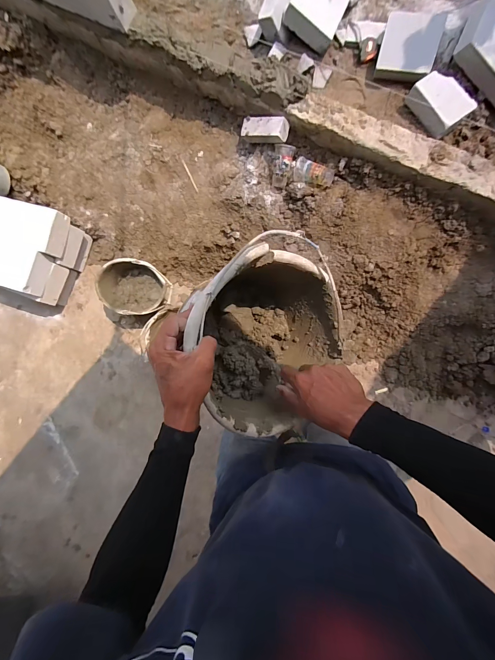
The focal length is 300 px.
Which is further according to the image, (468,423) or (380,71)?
(468,423)

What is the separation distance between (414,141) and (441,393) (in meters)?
0.984

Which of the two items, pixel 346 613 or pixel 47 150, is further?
pixel 47 150

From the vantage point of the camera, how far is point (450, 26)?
990mm

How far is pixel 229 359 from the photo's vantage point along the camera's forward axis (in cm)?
50.2

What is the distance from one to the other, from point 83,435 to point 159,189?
114.7 cm

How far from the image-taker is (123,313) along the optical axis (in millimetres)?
1271

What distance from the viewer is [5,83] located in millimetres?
1386

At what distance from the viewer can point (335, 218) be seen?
117.8 centimetres

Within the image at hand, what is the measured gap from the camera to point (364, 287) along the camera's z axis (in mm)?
1236

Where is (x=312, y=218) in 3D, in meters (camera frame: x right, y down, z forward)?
(0.262, -0.444, 1.189)

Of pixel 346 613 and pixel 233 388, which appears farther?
pixel 233 388

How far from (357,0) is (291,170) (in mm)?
548

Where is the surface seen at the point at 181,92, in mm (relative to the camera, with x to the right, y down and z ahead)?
(-267, -965, 1245)

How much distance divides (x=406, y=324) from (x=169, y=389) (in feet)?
3.833

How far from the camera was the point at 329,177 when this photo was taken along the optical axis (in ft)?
3.732

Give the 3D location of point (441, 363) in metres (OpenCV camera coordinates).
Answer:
(0.817, 0.143, 1.223)

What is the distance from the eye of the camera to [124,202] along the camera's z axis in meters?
1.363

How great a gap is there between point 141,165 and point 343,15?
90.6 cm

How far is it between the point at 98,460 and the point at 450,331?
5.253ft

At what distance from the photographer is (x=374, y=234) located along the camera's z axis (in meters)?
1.147

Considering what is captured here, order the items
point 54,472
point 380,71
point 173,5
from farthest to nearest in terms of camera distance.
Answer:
1. point 54,472
2. point 173,5
3. point 380,71

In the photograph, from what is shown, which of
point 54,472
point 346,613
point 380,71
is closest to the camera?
point 346,613
